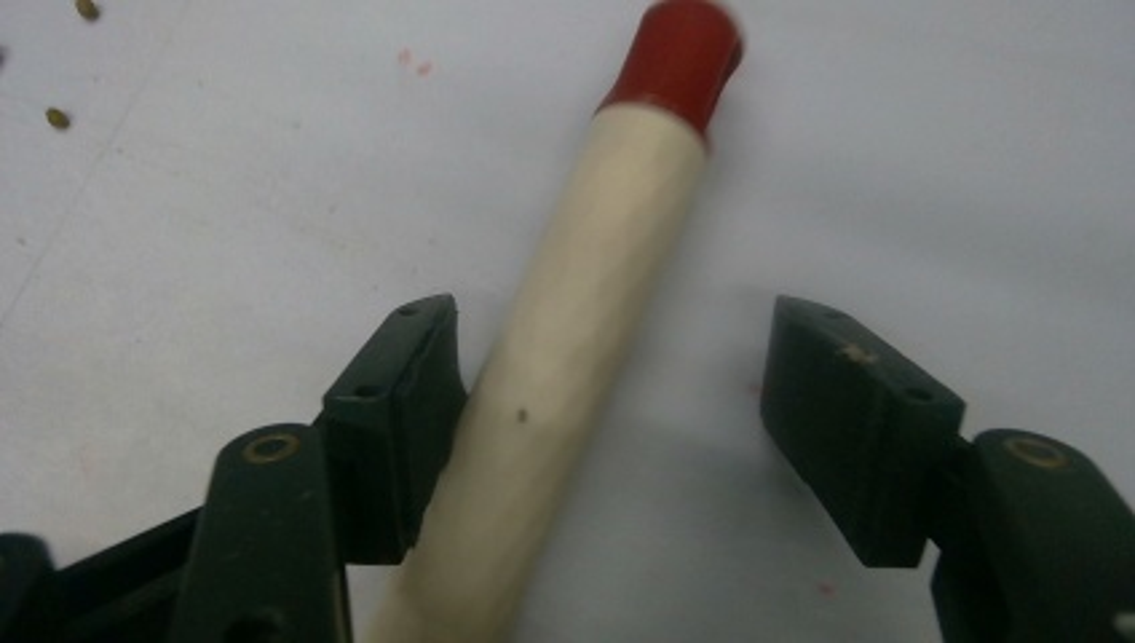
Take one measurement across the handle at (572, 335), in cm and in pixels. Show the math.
Real size ≈ 2.2 cm
Opposite edges: (512, 309), (623, 357)
Apparent size = √((623 − 512)² + (357 − 309)²) = 121 px
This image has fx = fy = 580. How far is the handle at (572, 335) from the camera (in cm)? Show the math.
Distance = focal length × real size / apparent size = 580 × 2.2 / 121 = 10.5 cm
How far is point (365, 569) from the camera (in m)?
0.098
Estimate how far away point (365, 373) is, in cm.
7.3
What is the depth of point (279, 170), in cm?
13.4
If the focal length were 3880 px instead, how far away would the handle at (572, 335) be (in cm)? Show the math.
Distance = focal length × real size / apparent size = 3880 × 2.2 / 121 = 70.5 cm
